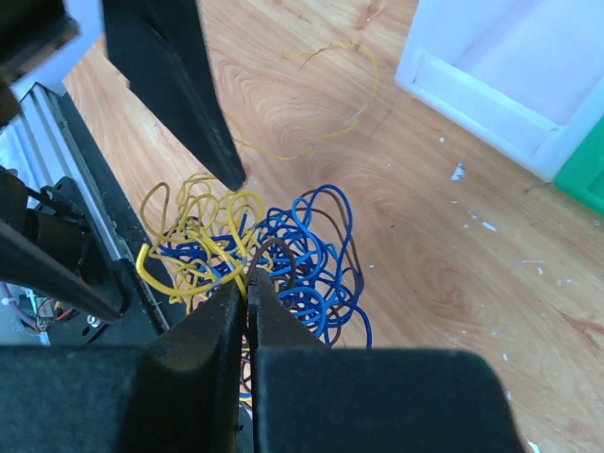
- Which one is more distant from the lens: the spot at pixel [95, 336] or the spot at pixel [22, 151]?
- the spot at pixel [22, 151]
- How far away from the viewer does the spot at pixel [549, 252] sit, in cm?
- approx. 25.2 centimeters
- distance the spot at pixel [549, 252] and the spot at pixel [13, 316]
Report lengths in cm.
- approx. 51.7 centimeters
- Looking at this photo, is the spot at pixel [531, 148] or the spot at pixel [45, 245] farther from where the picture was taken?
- the spot at pixel [45, 245]
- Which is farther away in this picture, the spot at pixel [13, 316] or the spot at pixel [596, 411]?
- the spot at pixel [13, 316]
